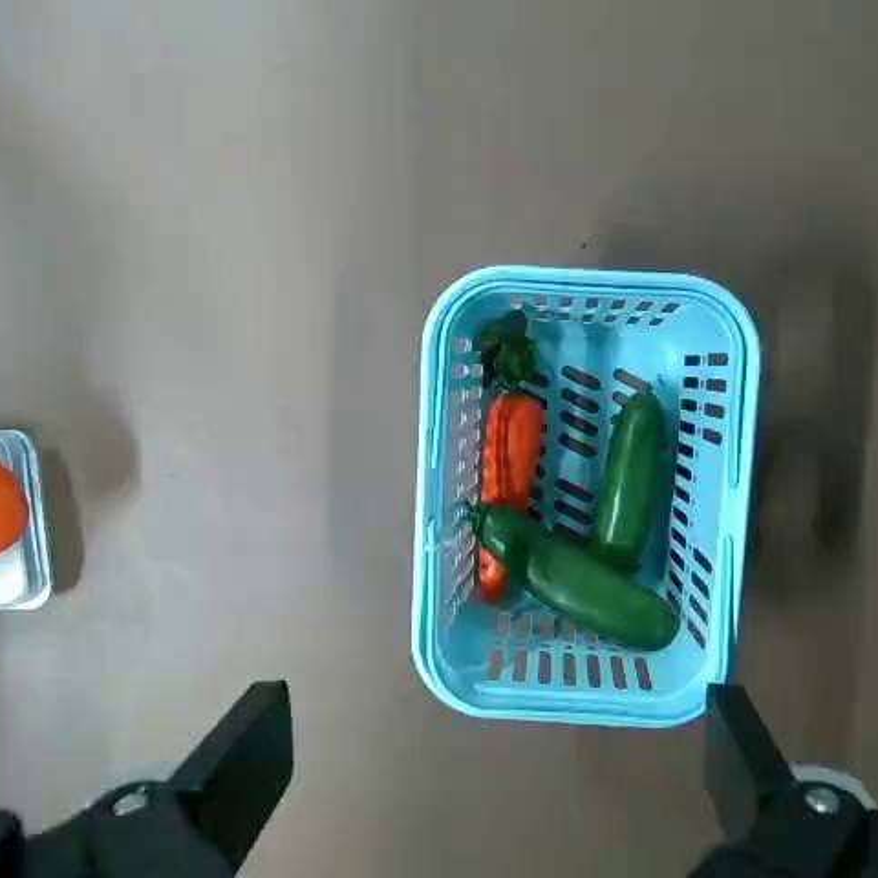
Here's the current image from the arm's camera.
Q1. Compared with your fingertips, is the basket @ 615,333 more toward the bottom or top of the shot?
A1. top

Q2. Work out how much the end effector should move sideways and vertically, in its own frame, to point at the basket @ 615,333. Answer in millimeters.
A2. right by 65 mm and up by 92 mm

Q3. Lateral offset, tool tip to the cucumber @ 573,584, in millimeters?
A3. right by 30 mm

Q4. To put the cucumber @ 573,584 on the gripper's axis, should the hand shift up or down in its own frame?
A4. down

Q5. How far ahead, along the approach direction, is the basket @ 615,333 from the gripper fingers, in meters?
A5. 0.421 m

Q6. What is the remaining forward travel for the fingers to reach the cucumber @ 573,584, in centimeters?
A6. 34.6 cm

